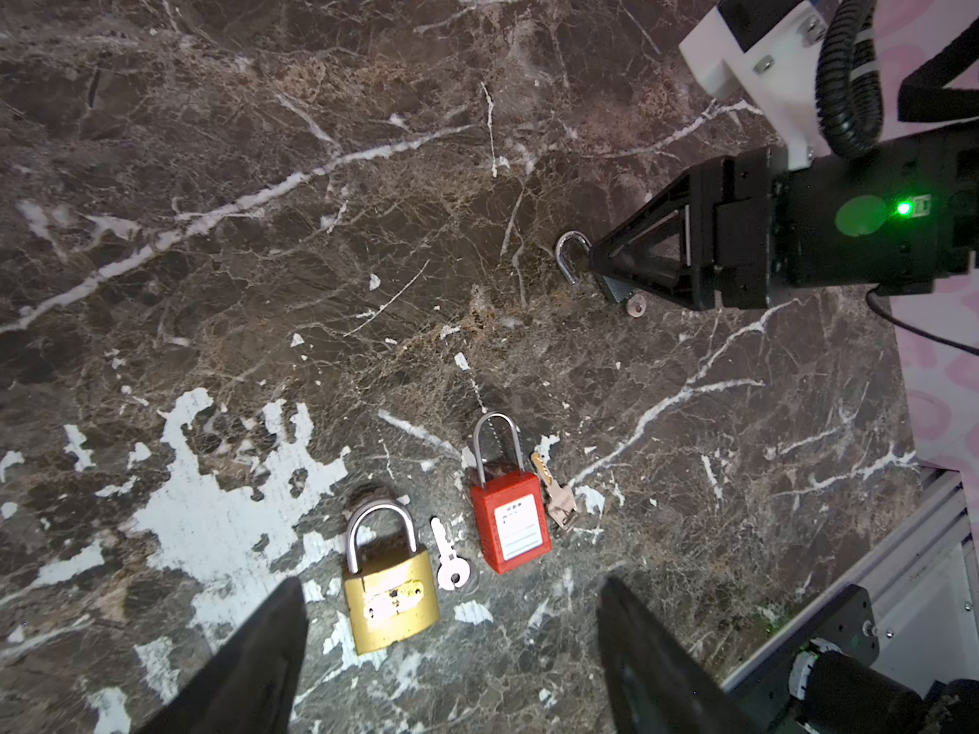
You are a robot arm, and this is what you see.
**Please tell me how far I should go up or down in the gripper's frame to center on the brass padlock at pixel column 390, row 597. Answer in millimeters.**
Down by 114 mm.

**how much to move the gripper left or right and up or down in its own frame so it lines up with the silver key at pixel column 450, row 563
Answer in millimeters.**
Right by 4 mm / down by 123 mm.

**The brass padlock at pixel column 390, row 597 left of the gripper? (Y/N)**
Y.

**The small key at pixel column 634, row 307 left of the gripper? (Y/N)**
N.

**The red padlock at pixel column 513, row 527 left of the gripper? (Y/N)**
N.

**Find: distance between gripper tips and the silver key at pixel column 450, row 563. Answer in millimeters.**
166 mm.

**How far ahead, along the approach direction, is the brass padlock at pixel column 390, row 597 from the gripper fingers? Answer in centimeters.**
8.4 cm.

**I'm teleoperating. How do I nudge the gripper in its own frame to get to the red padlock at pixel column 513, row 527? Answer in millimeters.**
Right by 41 mm / down by 101 mm / forward by 115 mm.

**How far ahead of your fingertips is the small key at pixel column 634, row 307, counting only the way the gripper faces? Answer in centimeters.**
22.6 cm.

